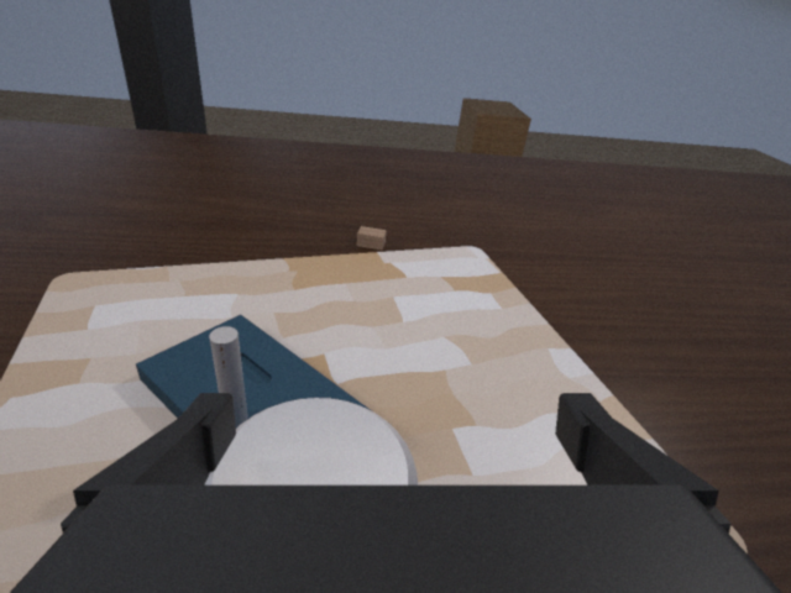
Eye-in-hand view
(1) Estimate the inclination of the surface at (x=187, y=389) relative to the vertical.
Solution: 90 deg
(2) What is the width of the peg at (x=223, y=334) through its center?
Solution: 1.5 cm
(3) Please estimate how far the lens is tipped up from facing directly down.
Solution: 56 deg
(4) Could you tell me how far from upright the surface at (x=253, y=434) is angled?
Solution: 90 deg
